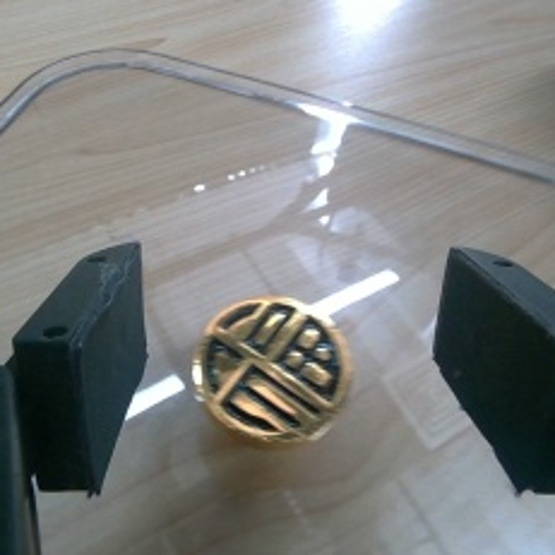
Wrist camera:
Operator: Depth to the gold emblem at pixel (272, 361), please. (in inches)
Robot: Approximately 4.3 inches
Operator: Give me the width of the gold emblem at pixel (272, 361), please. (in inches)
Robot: Approximately 1.3 inches
